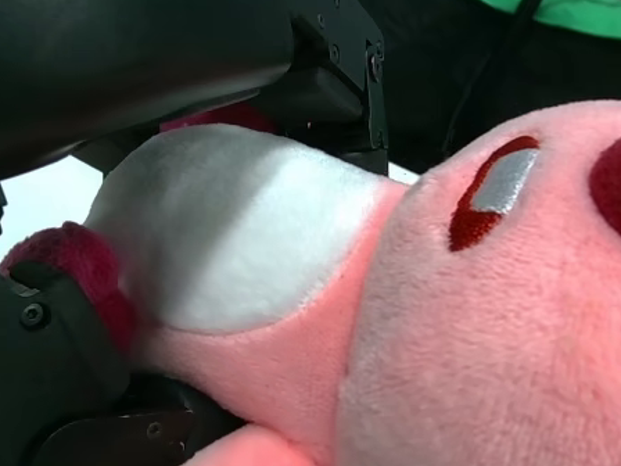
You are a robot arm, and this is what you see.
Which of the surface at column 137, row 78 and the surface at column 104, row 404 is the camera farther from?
surface at column 104, row 404
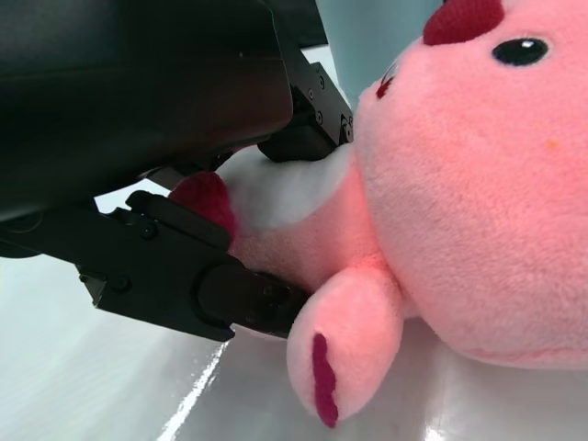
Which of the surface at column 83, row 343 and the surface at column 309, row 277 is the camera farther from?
surface at column 83, row 343
